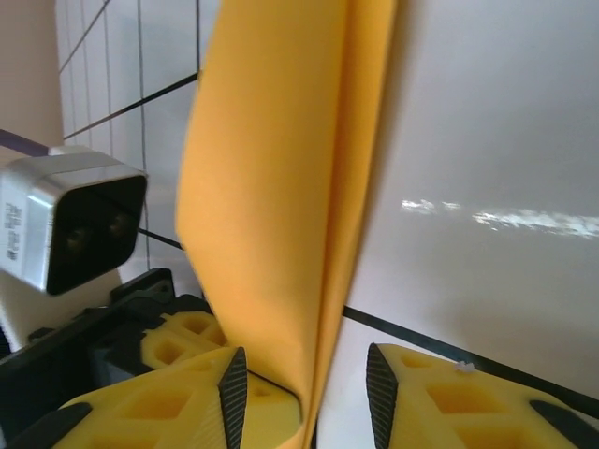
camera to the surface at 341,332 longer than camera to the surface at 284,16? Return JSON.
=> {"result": true}
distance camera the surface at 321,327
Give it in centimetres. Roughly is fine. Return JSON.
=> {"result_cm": 13}
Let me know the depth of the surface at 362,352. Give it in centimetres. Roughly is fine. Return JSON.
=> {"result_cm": 12}
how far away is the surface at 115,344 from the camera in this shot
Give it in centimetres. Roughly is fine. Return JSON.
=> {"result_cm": 13}
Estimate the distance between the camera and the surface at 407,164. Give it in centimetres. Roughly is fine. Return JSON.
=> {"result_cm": 10}
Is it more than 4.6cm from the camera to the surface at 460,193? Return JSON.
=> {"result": true}
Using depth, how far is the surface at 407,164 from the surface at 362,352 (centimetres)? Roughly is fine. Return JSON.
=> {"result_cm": 6}
